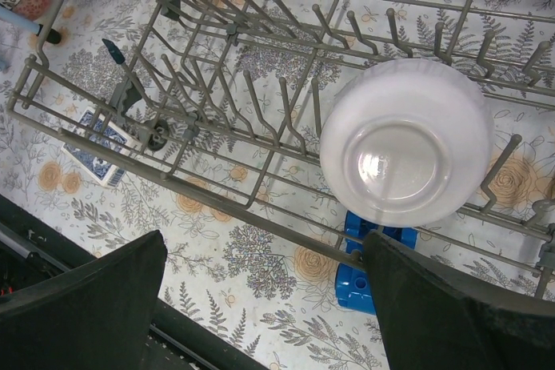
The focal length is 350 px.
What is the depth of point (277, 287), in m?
0.325
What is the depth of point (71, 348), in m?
0.079
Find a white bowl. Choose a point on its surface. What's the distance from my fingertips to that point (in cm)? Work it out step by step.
Where the fingertips would meet: at (262, 238), depth ≈ 14.9 cm
White bowl: at (406, 138), depth ≈ 19.1 cm
Forward = object depth − fingertip depth = 19.1 − 14.9 = 4.2 cm
Right of the fingertips ≈ 7.9 cm
Down from the fingertips ≈ -5.0 cm
Total distance = √(forward² + right² + down²) = √(4.2² + 7.9² + (-5.0)²) = 10.2 cm
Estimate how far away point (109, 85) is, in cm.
43.8
